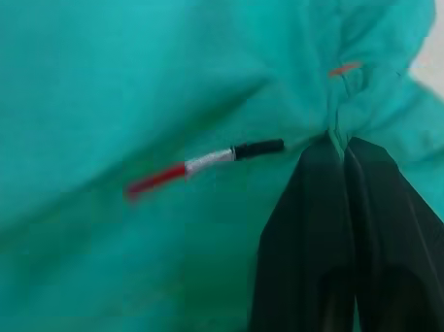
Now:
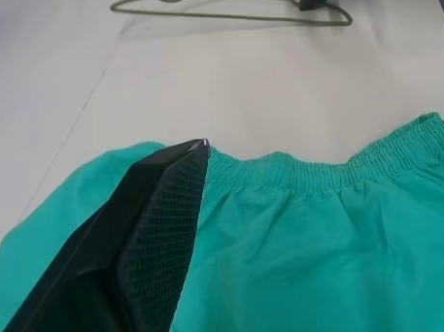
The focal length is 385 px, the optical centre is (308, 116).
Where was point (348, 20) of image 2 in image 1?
out of view
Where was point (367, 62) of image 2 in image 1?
out of view
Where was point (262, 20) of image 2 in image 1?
out of view
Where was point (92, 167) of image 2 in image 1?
out of view
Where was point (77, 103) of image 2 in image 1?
out of view
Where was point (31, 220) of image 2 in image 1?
out of view
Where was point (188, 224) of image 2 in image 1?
on the gripper
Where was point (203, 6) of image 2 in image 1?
out of view
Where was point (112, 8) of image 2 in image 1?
out of view
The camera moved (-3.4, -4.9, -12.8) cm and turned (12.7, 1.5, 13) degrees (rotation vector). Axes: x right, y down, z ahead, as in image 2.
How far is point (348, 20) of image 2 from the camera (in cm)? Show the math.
Match in image 1: out of view, so can't triangulate
Depth ≈ 41.9 cm
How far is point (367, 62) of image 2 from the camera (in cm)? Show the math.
Match in image 1: out of view, so can't triangulate
Depth ≈ 37.1 cm
